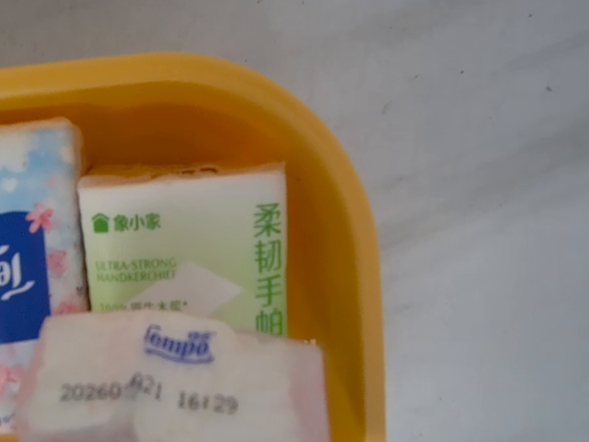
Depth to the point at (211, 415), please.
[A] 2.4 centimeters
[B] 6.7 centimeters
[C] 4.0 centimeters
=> [B] 6.7 centimeters
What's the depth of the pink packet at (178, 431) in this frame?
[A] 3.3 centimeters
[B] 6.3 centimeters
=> [B] 6.3 centimeters
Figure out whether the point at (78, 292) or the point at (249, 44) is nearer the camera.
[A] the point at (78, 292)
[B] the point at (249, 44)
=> [A] the point at (78, 292)
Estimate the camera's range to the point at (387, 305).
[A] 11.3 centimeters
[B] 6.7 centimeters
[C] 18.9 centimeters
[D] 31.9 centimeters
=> [C] 18.9 centimeters
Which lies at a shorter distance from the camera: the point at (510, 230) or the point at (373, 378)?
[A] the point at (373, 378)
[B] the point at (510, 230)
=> [A] the point at (373, 378)
